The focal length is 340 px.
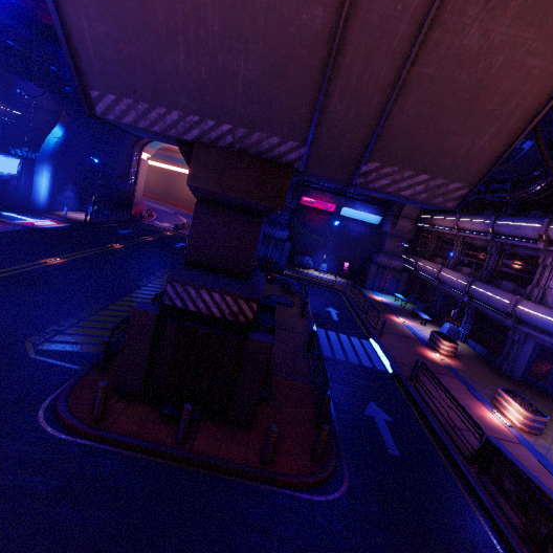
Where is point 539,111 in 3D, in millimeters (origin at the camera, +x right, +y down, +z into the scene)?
(5211, -3264, 6547)

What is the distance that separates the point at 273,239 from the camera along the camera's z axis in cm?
3529

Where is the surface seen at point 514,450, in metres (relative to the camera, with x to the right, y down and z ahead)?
(8.67, 6.33, 12.35)

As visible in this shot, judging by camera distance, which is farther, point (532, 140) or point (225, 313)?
point (532, 140)

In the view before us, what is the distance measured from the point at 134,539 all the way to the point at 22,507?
2.19 metres

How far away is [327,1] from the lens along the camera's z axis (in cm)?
577

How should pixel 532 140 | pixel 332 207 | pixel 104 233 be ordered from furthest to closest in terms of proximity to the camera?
pixel 332 207 > pixel 104 233 > pixel 532 140

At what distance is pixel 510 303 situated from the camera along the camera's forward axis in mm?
19716

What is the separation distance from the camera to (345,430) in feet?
36.8

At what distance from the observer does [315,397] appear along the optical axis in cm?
1220

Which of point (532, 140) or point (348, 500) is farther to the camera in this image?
point (532, 140)

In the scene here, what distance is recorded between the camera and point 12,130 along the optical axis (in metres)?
34.6

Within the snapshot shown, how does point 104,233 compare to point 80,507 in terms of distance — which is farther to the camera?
point 104,233

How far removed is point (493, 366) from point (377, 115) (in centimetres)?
2047

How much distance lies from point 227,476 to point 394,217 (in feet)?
104

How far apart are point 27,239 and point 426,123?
25.5 metres

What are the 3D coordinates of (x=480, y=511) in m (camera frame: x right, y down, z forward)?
(5.55, 6.40, 9.29)

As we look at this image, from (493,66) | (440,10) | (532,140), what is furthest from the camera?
(532,140)

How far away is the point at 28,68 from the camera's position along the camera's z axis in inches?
871

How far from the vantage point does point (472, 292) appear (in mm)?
23737

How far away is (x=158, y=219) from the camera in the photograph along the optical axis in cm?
4859

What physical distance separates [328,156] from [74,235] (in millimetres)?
25816

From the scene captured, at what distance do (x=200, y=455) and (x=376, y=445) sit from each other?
5746 millimetres
